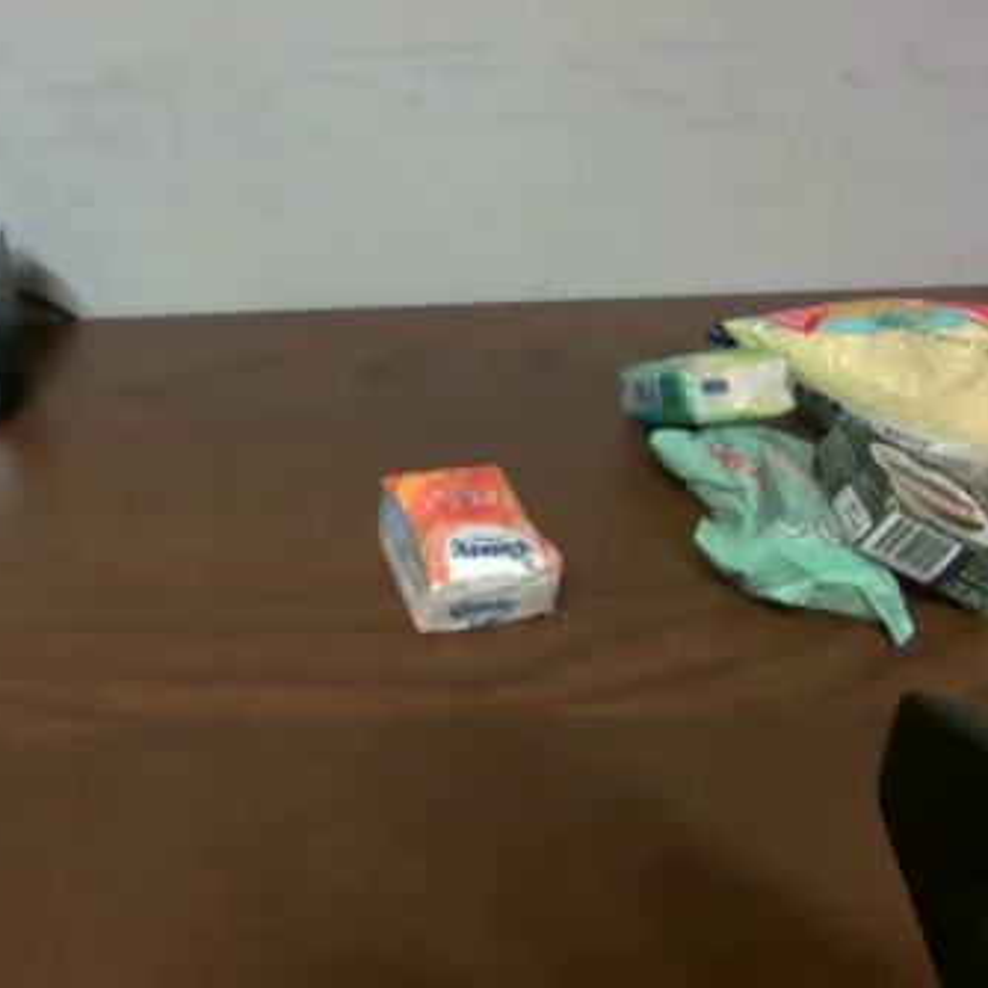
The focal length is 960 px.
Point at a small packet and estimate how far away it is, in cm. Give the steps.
Location: (474, 560)
Endpoints: (388, 560), (537, 532)
Apparent size = √((537 - 388)² + (560 - 532)²) = 152 px
Physical size ≈ 6.1 cm
Distance = focal length × physical size / apparent size = 960 × 6.1 / 152 = 38.5 cm
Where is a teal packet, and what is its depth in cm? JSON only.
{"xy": [770, 539], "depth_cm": 36.5}
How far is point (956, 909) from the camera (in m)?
0.084
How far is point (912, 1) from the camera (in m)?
0.540
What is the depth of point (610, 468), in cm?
44.9
